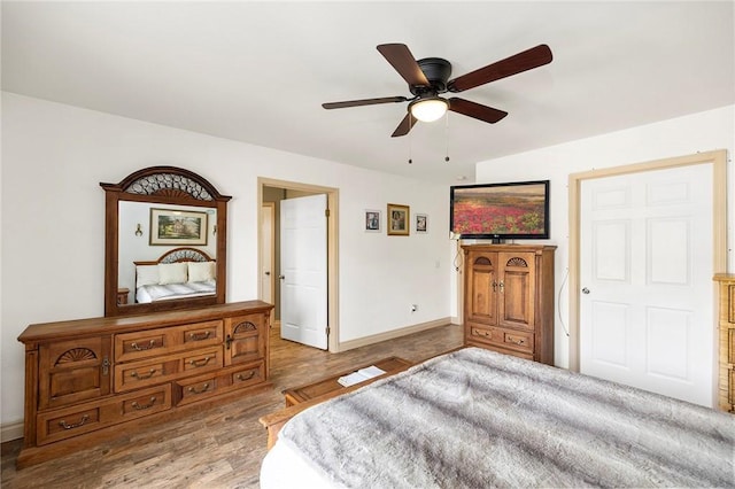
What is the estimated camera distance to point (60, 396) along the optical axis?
6.96 ft

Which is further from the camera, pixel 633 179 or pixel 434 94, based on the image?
pixel 633 179

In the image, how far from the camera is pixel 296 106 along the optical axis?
2457mm

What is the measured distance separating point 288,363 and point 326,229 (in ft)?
5.42

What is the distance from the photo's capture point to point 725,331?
2.13 meters

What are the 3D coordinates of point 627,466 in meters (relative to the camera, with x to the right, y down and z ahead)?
(0.79, 0.68, 1.00)

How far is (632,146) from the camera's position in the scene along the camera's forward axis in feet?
9.58

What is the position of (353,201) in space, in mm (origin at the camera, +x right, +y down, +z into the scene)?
(-188, -565, 4309)

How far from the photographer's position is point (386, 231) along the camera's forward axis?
4.68 m

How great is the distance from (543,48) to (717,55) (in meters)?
1.33

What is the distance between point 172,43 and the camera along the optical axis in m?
1.70

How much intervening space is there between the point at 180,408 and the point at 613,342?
3.80 m

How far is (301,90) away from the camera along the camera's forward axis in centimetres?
220

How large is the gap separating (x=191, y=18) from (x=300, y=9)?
0.53 meters

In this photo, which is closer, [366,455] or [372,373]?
[366,455]

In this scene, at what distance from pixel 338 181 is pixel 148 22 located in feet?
8.86

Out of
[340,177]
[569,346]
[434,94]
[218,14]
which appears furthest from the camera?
[340,177]

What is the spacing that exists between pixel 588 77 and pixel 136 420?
12.5ft

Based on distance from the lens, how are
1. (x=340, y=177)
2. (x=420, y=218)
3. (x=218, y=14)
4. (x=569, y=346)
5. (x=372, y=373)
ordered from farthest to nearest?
(x=420, y=218), (x=340, y=177), (x=569, y=346), (x=372, y=373), (x=218, y=14)

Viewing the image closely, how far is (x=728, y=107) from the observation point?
2.46 meters

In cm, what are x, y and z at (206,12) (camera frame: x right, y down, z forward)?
(-73, -105, 148)

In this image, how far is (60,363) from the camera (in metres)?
2.13

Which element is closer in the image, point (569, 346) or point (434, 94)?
point (434, 94)
